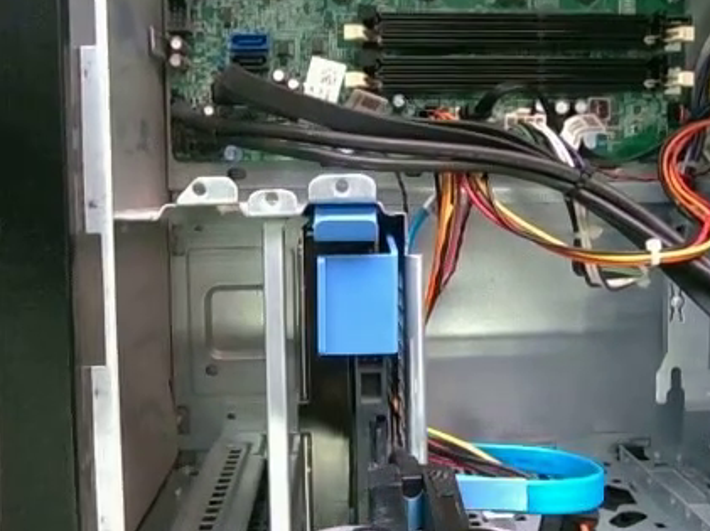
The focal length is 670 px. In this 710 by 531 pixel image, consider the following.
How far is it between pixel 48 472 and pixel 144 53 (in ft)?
0.579

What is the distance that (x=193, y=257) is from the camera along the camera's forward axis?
1.065 ft

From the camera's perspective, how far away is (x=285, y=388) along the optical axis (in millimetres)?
179

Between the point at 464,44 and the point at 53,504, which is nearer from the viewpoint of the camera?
the point at 53,504

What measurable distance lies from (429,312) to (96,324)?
0.135m

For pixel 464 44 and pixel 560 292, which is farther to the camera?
pixel 560 292

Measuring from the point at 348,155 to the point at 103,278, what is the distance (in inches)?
4.18

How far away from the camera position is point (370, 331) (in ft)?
0.571

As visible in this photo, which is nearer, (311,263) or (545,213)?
(311,263)

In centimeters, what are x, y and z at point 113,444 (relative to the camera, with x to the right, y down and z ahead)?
(-5.8, 4.3, 16.6)

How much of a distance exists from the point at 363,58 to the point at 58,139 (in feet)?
0.567

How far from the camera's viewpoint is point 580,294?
336 millimetres

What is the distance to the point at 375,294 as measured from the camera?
173 millimetres

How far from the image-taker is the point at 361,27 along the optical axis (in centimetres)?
28.7

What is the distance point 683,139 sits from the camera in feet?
0.928

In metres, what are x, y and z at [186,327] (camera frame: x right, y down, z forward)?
(-0.081, 0.030, 0.327)

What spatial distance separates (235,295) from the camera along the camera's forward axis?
32.8 centimetres

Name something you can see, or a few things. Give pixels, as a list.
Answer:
- blue flat cable (527, 482)
